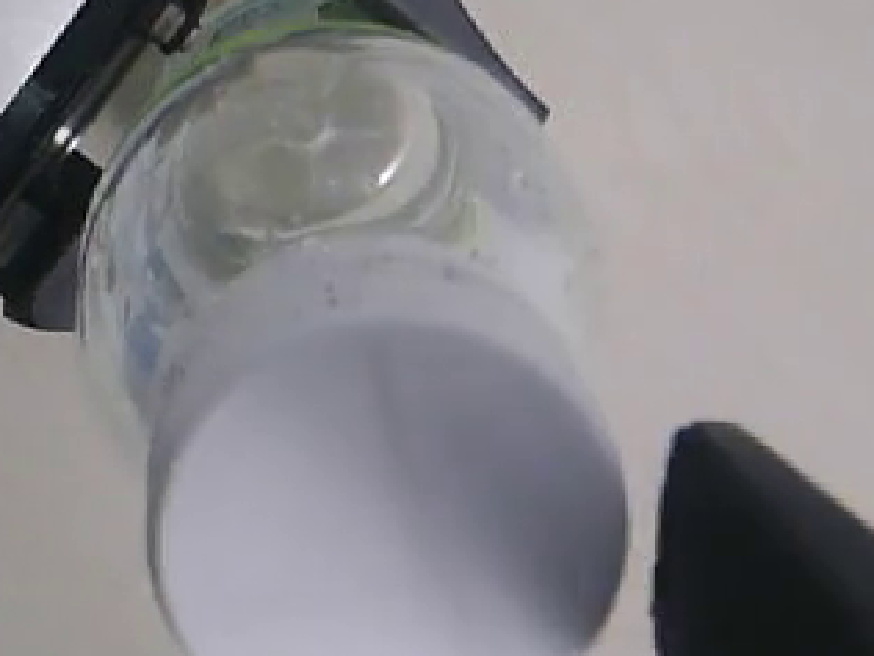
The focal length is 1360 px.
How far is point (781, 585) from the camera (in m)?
0.09
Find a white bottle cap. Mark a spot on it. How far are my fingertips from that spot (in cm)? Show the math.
Where the fingertips would meet: pixel (326, 529), depth ~ 12.0 cm
White bottle cap: pixel (388, 494), depth ~ 11.1 cm
Ahead = object depth - fingertip depth = 11.1 - 12.0 = -0.9 cm
Right of the fingertips ~ 0.5 cm
Down from the fingertips ~ -0.5 cm
Distance = sqrt(ahead**2 + right**2 + down**2) = sqrt((-0.9)**2 + 0.5**2 + (-0.5)**2) = 1.1 cm
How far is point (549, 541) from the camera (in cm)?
11.1
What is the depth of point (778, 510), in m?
0.10
